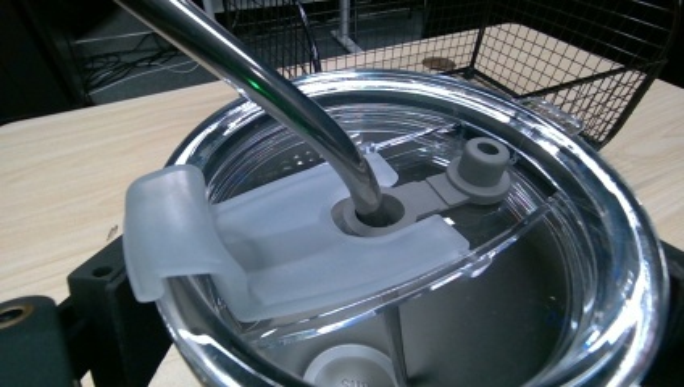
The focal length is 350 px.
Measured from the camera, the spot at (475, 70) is 48 cm away.
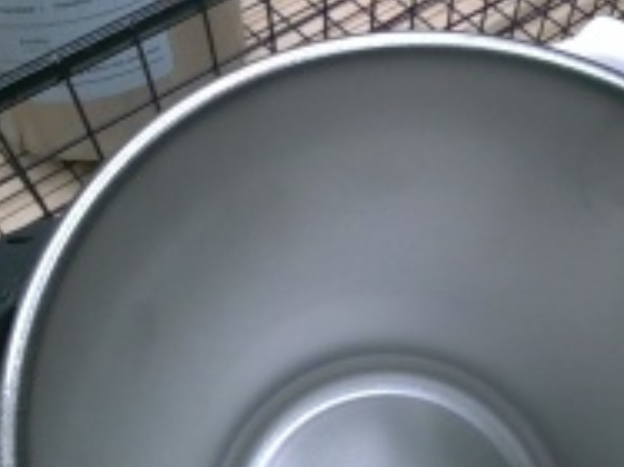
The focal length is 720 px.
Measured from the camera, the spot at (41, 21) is 17 cm away.
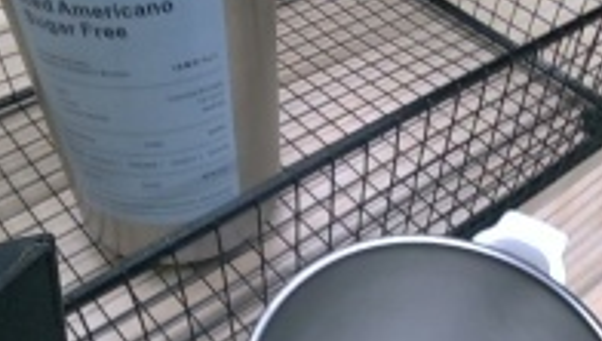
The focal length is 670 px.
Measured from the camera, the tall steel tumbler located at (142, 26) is 19 cm away.
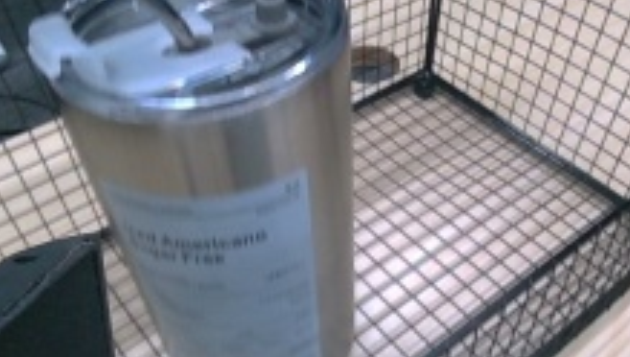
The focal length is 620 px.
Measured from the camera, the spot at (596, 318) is 30 cm away.
